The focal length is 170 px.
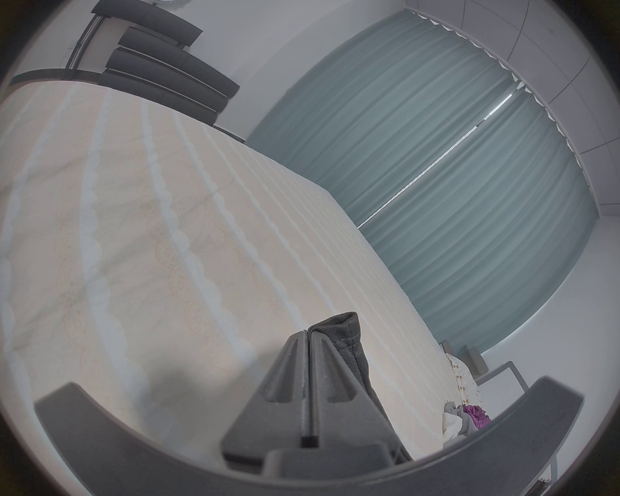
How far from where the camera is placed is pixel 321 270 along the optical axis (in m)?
0.30

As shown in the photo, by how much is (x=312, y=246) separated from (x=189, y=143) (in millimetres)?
307

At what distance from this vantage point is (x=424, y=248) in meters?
1.19

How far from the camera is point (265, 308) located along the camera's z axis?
16.0 centimetres

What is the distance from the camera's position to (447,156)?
39.99 inches

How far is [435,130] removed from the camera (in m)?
1.01

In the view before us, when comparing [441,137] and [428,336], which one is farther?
[441,137]

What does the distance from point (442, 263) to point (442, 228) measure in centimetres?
27.2

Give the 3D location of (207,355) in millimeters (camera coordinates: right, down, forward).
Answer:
(-70, 73, 94)

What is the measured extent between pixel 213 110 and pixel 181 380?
2064 millimetres

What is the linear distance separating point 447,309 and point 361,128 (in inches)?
67.18

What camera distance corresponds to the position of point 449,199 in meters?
1.07

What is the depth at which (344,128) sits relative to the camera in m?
1.32

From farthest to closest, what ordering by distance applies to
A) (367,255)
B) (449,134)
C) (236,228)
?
1. (449,134)
2. (367,255)
3. (236,228)

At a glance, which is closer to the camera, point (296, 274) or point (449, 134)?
point (296, 274)

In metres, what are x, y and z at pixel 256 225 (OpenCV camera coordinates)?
(-0.078, -0.033, 0.240)

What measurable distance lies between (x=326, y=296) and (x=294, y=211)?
8.86 inches

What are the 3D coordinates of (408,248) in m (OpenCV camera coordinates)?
(0.786, -0.001, 1.244)

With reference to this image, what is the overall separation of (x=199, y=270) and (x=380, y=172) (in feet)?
4.78

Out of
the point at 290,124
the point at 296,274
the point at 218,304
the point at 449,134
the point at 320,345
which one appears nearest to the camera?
the point at 320,345

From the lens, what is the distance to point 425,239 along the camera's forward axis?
46.59 inches

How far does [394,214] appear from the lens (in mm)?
1263

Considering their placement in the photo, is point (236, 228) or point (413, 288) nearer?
point (236, 228)
